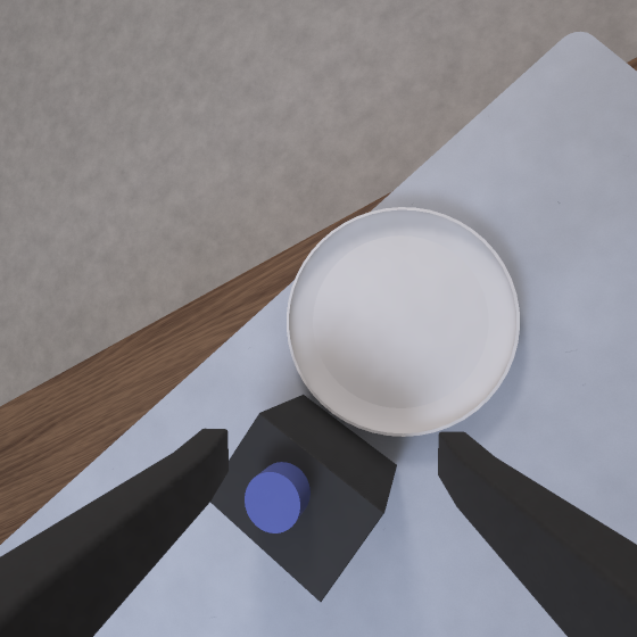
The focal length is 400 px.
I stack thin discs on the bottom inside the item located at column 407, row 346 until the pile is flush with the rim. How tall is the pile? 1.2 centimeters
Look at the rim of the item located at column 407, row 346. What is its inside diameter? 14.7 centimeters
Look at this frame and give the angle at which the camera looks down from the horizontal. 74°
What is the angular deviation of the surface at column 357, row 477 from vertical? 0°
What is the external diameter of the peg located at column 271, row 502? 2.9 centimeters
